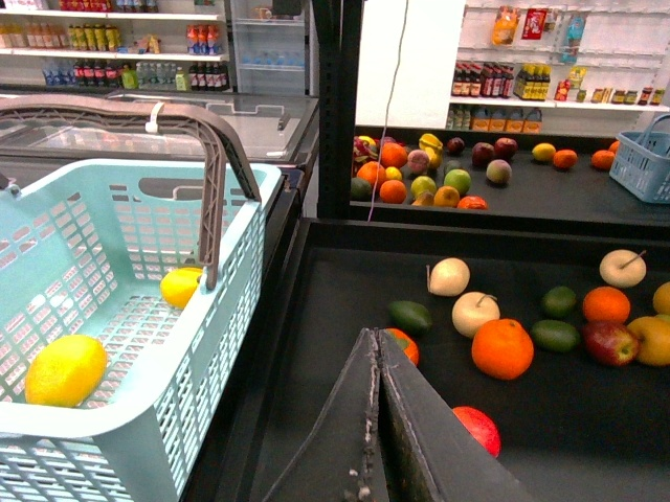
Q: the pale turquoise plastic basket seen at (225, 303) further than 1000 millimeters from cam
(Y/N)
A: N
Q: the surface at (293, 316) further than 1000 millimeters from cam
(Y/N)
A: N
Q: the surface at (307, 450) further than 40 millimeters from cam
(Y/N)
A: Y
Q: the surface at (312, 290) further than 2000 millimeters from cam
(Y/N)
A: N
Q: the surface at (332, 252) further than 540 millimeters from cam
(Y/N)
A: Y
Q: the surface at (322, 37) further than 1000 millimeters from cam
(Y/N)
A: N
